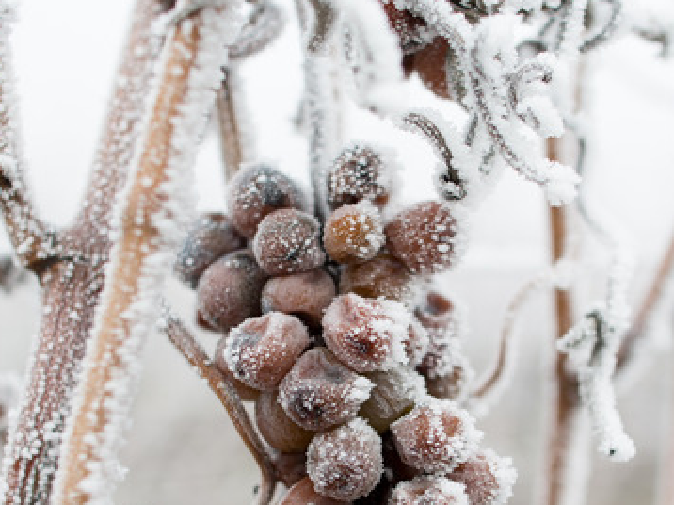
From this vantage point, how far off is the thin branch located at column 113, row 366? 12.7 cm
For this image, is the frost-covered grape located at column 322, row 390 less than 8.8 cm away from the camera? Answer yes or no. no
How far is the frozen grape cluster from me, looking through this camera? 14.5 cm
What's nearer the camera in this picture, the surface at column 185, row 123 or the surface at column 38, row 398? the surface at column 185, row 123
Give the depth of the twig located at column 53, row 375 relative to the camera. 14.3 cm
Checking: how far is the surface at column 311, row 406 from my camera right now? 14.3 cm
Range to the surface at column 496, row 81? 13.0 cm
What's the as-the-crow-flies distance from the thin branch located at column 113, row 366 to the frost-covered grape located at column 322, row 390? 3.1 cm
